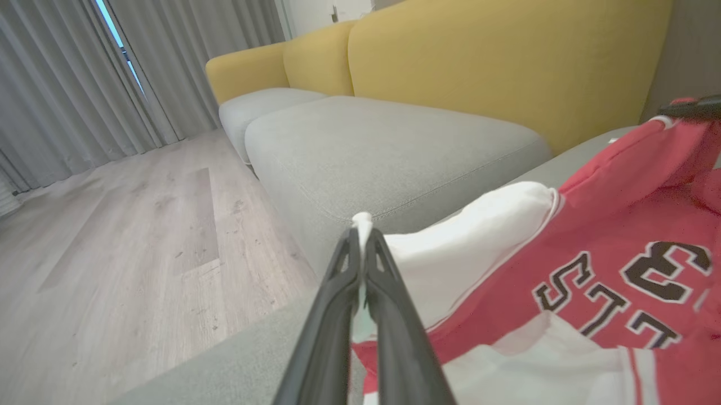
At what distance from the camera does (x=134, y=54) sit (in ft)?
8.065

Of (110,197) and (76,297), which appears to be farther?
(110,197)

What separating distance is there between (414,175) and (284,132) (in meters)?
0.571

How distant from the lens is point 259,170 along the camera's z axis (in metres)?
1.009

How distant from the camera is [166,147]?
2.705 metres

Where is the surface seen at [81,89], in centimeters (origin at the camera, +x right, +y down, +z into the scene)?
(-254.1, -114.1, 238.0)

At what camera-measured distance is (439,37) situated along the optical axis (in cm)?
82.5

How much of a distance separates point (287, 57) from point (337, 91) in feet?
3.021

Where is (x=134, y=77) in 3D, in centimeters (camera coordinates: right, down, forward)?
(-214.2, -130.0, 252.7)

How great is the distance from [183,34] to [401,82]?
8.843 ft

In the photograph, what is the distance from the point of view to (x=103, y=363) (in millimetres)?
686

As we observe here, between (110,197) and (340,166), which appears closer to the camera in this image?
(340,166)

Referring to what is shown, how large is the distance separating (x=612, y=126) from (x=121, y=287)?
5.062 ft

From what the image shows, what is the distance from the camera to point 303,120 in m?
0.951

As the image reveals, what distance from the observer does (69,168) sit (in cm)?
251.6

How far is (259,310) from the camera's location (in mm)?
751

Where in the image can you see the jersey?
(592,281)

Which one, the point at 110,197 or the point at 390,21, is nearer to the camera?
the point at 390,21
